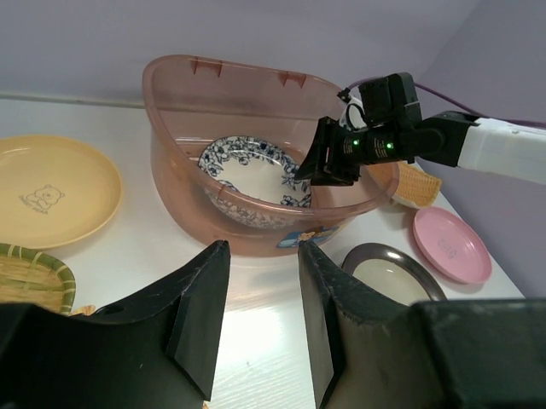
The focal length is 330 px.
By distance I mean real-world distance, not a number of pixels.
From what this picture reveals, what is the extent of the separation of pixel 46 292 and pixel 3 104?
1.172 ft

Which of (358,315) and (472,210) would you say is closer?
(358,315)

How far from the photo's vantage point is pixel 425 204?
2.471ft

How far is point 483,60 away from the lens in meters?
0.789

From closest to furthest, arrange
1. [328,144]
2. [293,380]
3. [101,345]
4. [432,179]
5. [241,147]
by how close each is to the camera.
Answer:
[101,345] → [293,380] → [328,144] → [241,147] → [432,179]

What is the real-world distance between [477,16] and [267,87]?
57.2 centimetres

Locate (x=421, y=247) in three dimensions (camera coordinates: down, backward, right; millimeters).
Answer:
(78, -678, 299)

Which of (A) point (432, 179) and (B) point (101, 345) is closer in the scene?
(B) point (101, 345)

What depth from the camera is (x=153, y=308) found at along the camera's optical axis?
74mm

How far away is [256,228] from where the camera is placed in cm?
44.6

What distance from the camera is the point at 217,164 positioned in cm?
60.9

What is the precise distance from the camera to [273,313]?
0.477m

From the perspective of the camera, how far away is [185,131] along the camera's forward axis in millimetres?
625

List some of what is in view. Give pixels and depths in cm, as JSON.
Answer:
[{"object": "ribbed dish", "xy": [30, 273], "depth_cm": 37.2}, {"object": "bin", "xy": [171, 170], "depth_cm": 42.5}]

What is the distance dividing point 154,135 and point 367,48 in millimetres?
588

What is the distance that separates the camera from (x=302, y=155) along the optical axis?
2.447 feet

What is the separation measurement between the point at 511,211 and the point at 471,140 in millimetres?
544

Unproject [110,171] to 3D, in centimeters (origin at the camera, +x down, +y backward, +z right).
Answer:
(-5.7, -50.7, -25.2)
